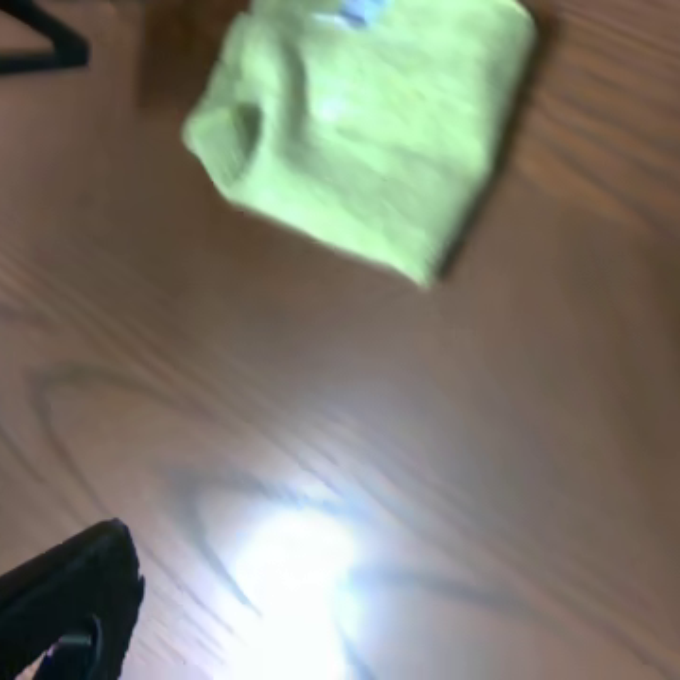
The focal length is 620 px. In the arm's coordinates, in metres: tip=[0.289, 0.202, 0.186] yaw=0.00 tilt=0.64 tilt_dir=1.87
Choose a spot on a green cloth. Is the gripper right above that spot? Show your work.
Green cloth: at (346, 121)
Going straight down, the gripper lands at: (511, 488)
Offset right in the picture ≈ -0.071 m
Offset up in the picture ≈ 0.169 m
Picture right, in the arm's axes = (cos(yaw), sin(yaw)) = (cos(0.00), sin(0.00)) = (1.000, 0.000)
Picture up, in the arm's axes = (-sin(yaw), cos(yaw)) = (0.000, 1.000)
Move = offset right × picture right + offset up × picture up = -0.071 × (1.000, 0.000) + 0.169 × (0.000, 1.000) = (-0.071, 0.169) m
Target = tip + move = (0.289, 0.202) + (-0.071, 0.169) = (0.218, 0.371) m
Distance to move = √((-0.071)² + 0.169²) = 0.183 m
Lined up (within 0.02 m)? 0.183 ≥ 0.02, so no
